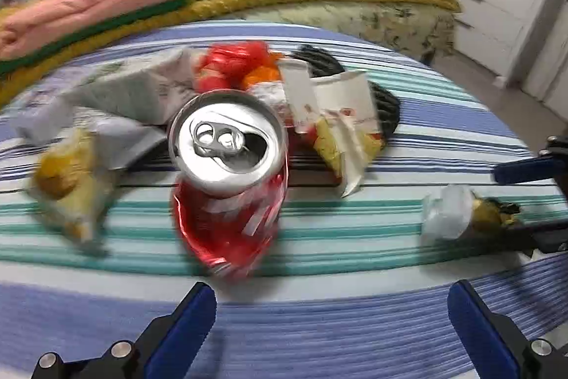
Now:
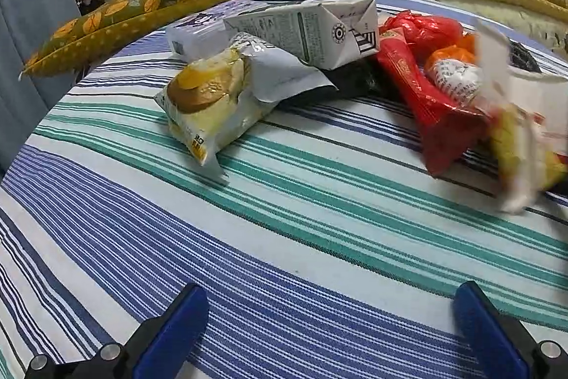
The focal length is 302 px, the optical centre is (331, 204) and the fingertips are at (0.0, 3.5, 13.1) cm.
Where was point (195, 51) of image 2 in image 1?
[39, 131]
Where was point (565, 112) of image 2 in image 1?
[369, 99]
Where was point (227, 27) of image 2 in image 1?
[64, 102]
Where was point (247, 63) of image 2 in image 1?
[94, 138]
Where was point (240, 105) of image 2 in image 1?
[98, 178]
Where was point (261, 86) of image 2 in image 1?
[109, 156]
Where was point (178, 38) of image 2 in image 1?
[21, 122]
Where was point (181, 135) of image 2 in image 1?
[56, 220]
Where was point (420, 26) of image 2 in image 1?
[229, 56]
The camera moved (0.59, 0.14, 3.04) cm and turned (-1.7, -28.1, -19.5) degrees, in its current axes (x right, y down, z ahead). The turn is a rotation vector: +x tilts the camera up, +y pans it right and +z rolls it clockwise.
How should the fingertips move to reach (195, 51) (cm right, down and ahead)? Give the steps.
Same point in image 1: (39, 131)
Lens distortion: too large to triangulate
Estimated depth ≈ 21.7 cm
Right of the camera ≈ -11.8 cm
Down from the camera ≈ -13.3 cm
From the fingertips = (right, down, depth) − fingertips = (-11.8, -13.3, 21.7) − (0.0, 3.5, 13.1) = (-11.8, -16.8, 8.6) cm
Between the fingers? no
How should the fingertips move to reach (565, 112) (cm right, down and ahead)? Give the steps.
Same point in image 1: (369, 99)
Lens distortion: too large to triangulate
Estimated depth ≈ 12.0 cm
Right of the camera ≈ 12.5 cm
Down from the camera ≈ -5.0 cm
From the fingertips = (right, down, depth) − fingertips = (12.5, -5.0, 12.0) − (0.0, 3.5, 13.1) = (12.5, -8.5, -1.1) cm
Between the fingers? no
